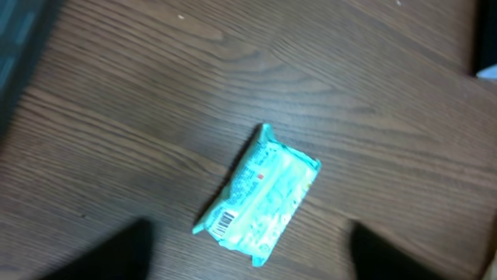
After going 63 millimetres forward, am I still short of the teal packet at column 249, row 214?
yes
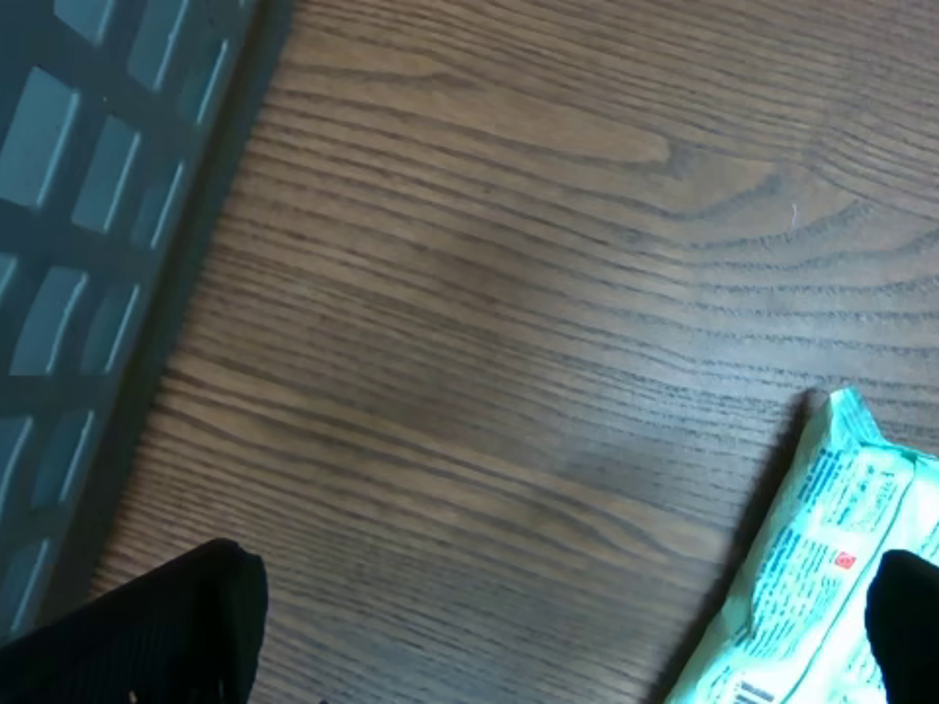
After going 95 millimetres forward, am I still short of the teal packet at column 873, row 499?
no
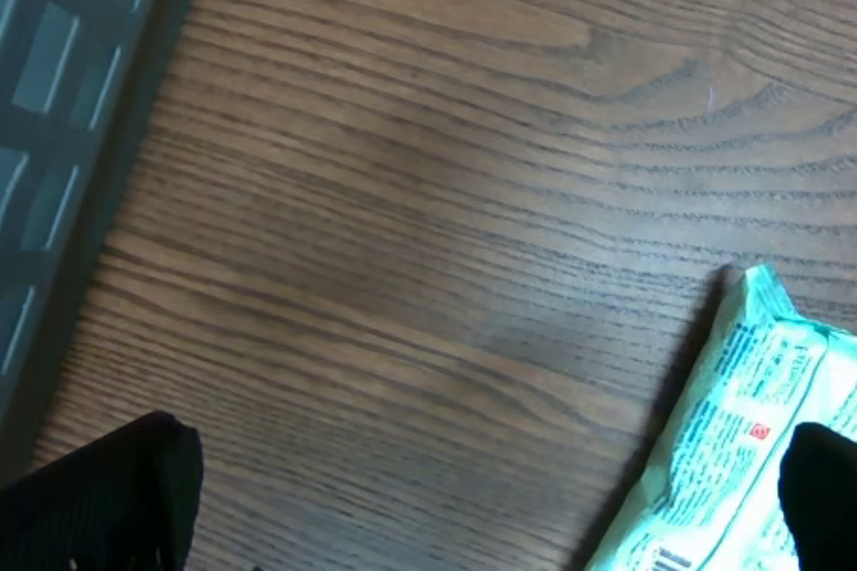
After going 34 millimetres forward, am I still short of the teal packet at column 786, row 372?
yes
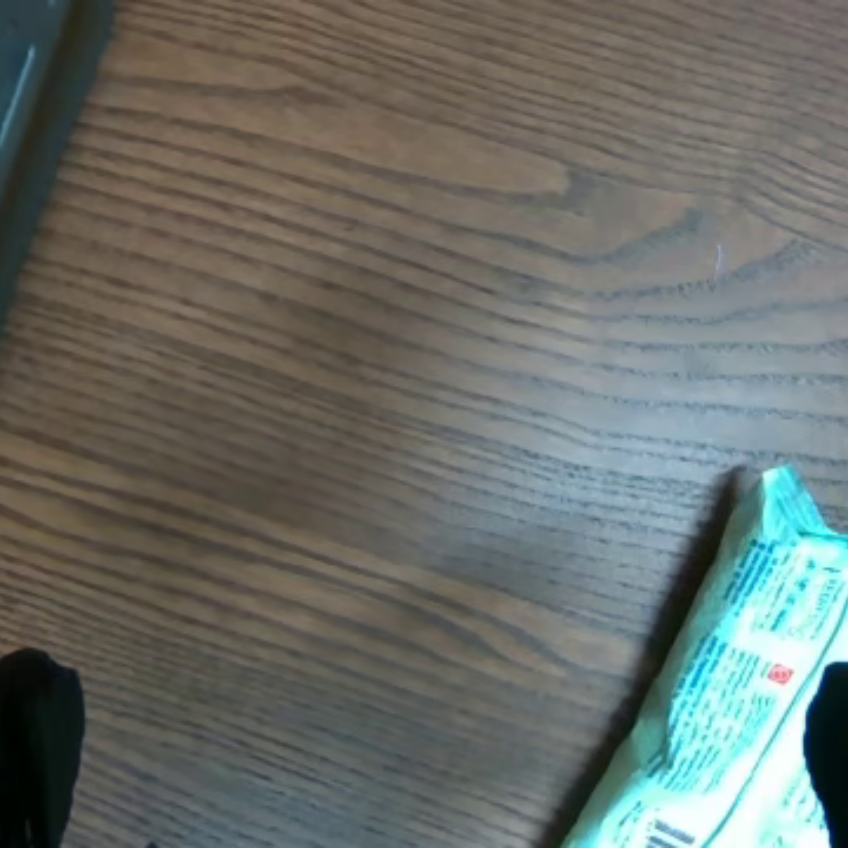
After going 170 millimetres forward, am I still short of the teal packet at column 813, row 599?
no
